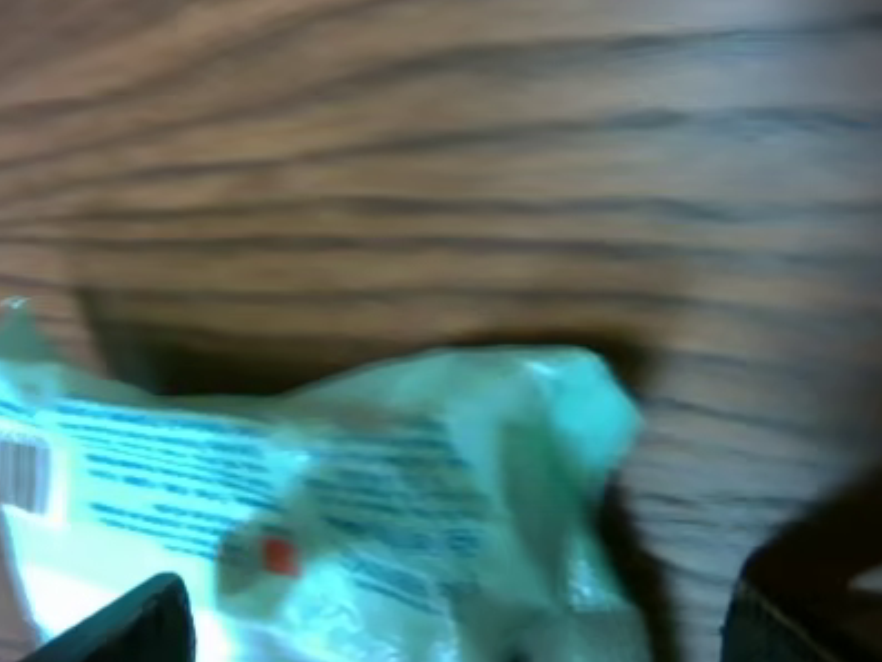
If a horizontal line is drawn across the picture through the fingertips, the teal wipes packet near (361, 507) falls above it.
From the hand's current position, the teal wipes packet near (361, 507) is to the left.
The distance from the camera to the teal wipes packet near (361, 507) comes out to 3.6 in.
